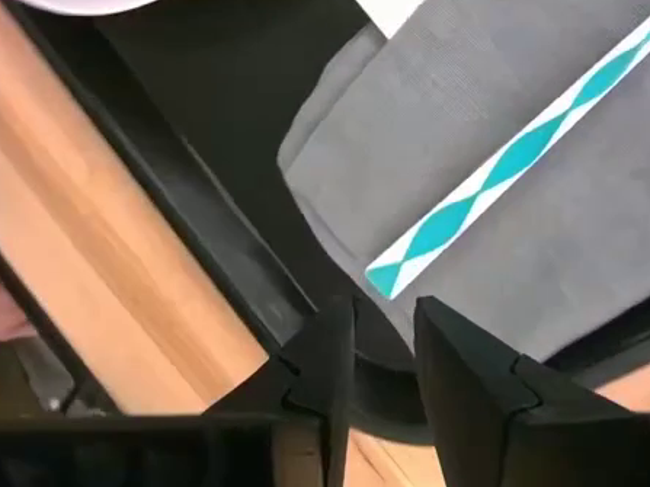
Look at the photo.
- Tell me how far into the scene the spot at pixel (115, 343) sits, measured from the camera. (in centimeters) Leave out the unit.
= 29.3
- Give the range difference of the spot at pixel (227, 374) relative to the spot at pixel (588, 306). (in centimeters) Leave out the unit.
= 10.6
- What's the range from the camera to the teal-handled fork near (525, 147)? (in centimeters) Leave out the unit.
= 14.6
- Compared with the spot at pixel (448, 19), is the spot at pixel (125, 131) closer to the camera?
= No.
